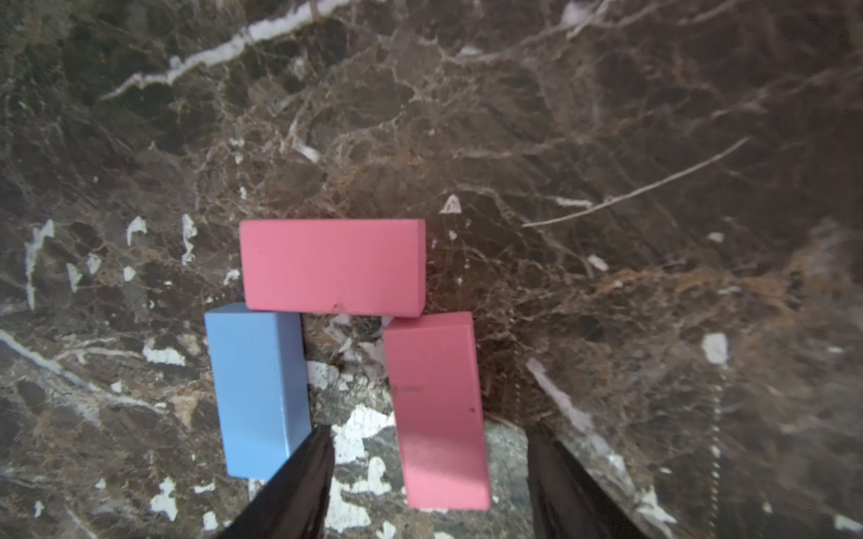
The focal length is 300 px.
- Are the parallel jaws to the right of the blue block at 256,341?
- yes
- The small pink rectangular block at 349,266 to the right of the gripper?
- no
